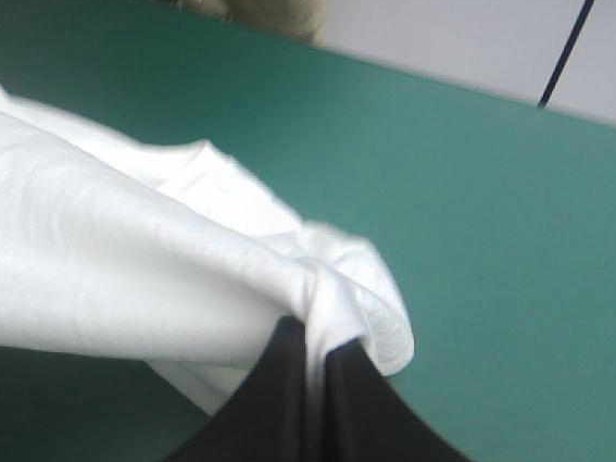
- Quick one: how much further out is pixel (x=32, y=64) than pixel (x=350, y=456)? Roughly is fine. Reply in plain English.
- 359 mm more distance.
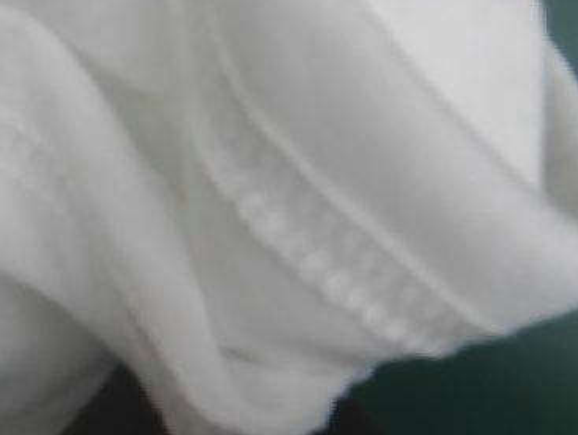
- Quick one: how much further out is pixel (x=465, y=399) than pixel (x=183, y=347)? Roughly is fine. Reply in plain English.
- 44 mm more distance.
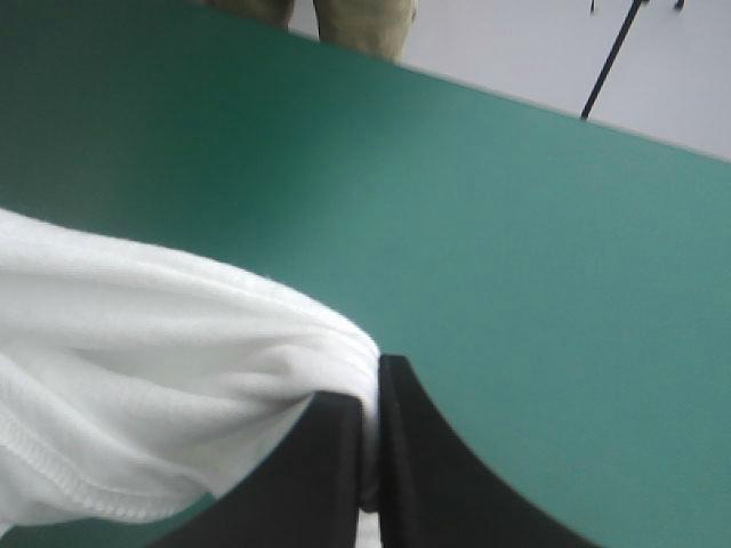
- Quick one: how much further out is pixel (x=354, y=119) than pixel (x=514, y=405)? Roughly is fine. Reply in plain English.
- 138 mm more distance.
